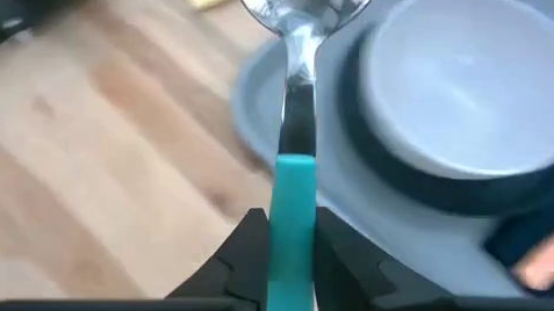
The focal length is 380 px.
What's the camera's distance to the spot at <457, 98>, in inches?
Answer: 13.0 inches
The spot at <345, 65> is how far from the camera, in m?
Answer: 0.338 metres
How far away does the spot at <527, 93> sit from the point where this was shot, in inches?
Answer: 11.7 inches
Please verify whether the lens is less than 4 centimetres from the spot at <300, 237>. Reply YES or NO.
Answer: NO
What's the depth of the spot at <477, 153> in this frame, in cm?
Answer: 28.2 centimetres
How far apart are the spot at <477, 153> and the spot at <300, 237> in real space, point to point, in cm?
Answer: 23.4 centimetres
